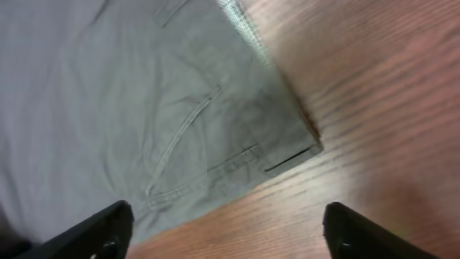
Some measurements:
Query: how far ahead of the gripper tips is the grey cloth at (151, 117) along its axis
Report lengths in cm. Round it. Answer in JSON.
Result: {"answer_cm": 14}
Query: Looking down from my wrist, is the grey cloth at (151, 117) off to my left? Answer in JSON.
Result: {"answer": true}
